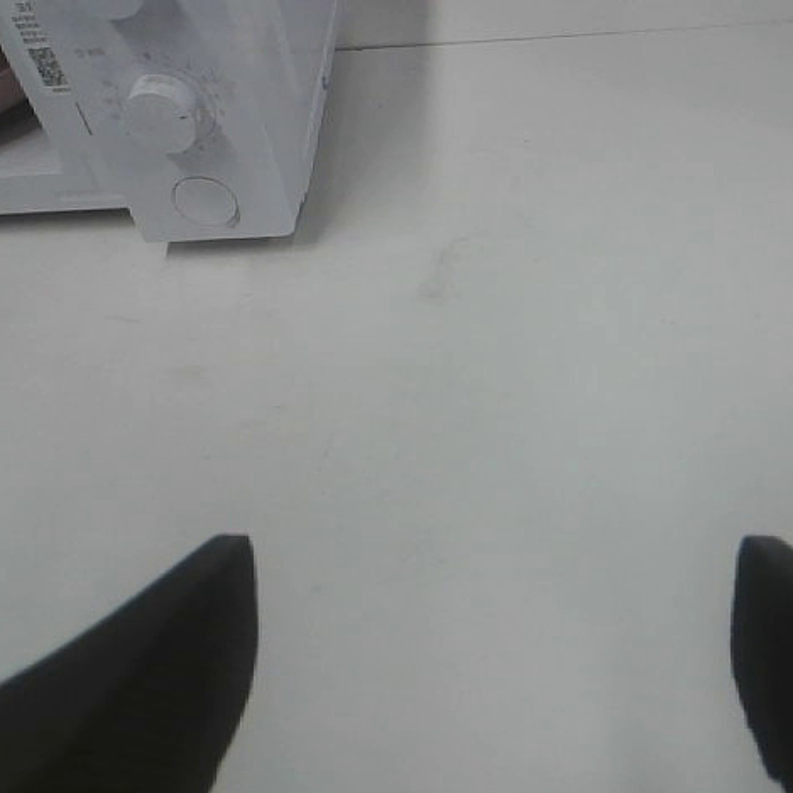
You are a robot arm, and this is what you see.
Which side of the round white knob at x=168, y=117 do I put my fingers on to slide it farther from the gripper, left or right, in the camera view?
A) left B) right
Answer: B) right
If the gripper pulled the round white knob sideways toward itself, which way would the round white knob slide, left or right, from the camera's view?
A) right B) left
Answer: A) right
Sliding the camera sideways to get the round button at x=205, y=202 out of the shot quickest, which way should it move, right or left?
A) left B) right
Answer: B) right
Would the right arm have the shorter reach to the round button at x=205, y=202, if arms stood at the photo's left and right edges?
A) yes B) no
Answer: B) no
